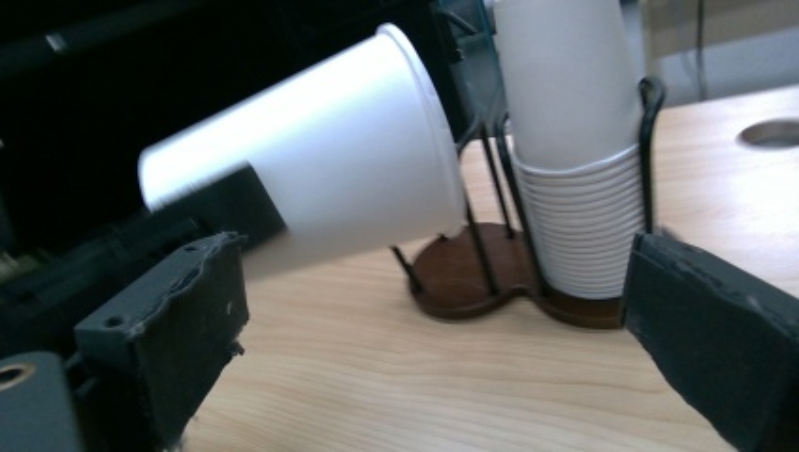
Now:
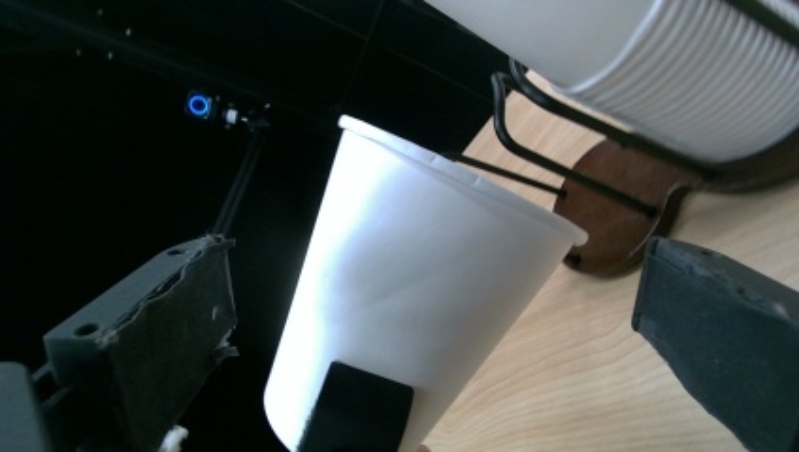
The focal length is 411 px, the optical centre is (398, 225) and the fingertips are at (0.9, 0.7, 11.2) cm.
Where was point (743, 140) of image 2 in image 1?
[579, 283]
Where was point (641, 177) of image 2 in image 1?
[504, 265]
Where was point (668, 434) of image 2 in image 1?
[395, 442]
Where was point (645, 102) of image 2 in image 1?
[554, 213]
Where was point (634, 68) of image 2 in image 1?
[570, 185]
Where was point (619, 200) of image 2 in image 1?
[481, 269]
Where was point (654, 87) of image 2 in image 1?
[568, 207]
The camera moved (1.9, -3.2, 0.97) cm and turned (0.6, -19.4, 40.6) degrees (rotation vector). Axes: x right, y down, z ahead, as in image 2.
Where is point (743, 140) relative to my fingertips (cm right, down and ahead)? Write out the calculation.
Same point in image 1: (579, 283)
Lens distortion: small
Corrected for the turn = (579, 283) rotated by (-0.6, 19.4, -40.6) degrees = (765, 81)
Shift in y = 81 - 140 = -59 px
Pixels from centre = 81 - 225 = -144 px
Depth = (focal length · move down - pixels from centre · move ahead) / shift = (411 · (-3.2) - (-144) · 0.97) / (-59) = (-1315.2 - (-139.68)) / (-59) = -1175.52 / (-59) = 19.9 cm
Right of the camera ≈ 16.9 cm
Down from the camera ≈ -4.2 cm
Offset = (right, down, depth) - fingertips = (16.9, -4.2, 19.9) - (0.9, 0.7, 11.2) = (16.0, -4.9, 8.7) cm
If I closed now, would that point be between the fingertips? no
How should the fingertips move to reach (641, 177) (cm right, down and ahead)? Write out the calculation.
Same point in image 1: (504, 265)
Lens distortion: small
Corrected for the turn = (504, 265) rotated by (-0.6, 19.4, -40.6) degrees = (663, 131)
Shift in y = 131 - 177 = -46 px
Pixels from centre = 131 - 225 = -94 px
Depth = (focal length · move down - pixels from centre · move ahead) / shift = (411 · (-3.2) - (-94) · 0.97) / (-46) = (-1315.2 - (-91.18)) / (-46) = -1224.02 / (-46) = 26.6 cm
Right of the camera ≈ 15.9 cm
Down from the camera ≈ -3.1 cm
Offset = (right, down, depth) - fingertips = (15.9, -3.1, 26.6) - (0.9, 0.7, 11.2) = (15.0, -3.8, 15.4) cm
If I closed now, would that point be between the fingertips? no
